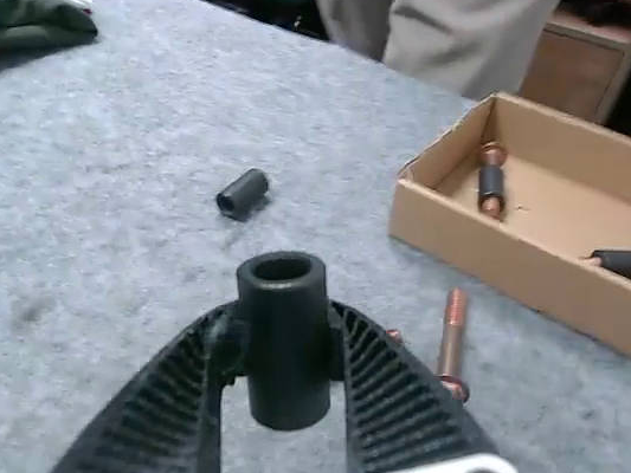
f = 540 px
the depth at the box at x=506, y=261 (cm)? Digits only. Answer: 28.0
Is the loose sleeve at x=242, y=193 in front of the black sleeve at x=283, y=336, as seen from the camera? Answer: No.
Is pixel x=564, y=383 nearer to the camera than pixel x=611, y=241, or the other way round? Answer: pixel x=564, y=383
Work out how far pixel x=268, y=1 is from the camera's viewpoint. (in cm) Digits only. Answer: 177.2
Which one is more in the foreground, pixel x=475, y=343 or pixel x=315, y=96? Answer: pixel x=475, y=343
